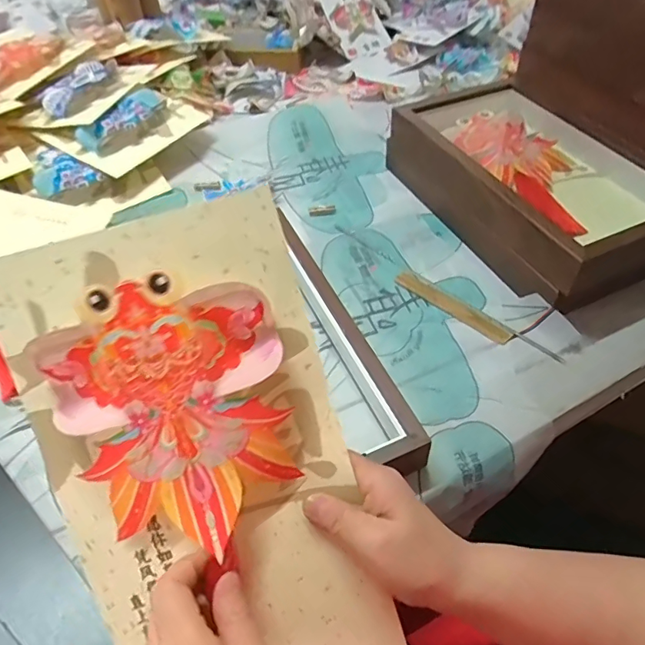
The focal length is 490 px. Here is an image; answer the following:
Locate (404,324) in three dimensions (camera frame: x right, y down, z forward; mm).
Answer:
(89, 3, 520)

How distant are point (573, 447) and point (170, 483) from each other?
3.292 ft

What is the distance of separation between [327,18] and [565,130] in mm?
650

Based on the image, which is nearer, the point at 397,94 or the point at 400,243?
the point at 400,243

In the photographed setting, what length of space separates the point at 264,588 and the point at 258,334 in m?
0.16

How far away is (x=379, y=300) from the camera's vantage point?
551 millimetres

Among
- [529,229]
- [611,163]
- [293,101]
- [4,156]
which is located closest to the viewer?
[529,229]

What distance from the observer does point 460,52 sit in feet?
3.21

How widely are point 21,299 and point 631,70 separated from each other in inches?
24.83

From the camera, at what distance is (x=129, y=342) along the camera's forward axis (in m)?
0.27

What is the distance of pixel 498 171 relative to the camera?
0.60 m

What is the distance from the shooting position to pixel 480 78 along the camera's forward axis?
934 mm

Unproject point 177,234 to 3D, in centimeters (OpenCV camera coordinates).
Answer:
(-8.4, -5.0, 29.7)

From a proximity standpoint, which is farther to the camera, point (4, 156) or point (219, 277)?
point (4, 156)

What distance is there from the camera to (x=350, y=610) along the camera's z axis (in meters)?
0.30

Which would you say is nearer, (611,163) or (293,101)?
(611,163)

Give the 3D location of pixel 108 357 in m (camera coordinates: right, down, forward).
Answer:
(-0.115, 0.020, 0.274)

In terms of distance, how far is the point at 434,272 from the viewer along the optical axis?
1.890 ft

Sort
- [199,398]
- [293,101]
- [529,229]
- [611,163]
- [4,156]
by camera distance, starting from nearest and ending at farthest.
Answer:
[199,398] < [529,229] < [611,163] < [4,156] < [293,101]

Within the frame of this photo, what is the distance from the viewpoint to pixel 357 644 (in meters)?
0.30

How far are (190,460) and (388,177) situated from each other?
0.56 m

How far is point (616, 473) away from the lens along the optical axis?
1006 mm

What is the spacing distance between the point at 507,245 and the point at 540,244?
49 mm
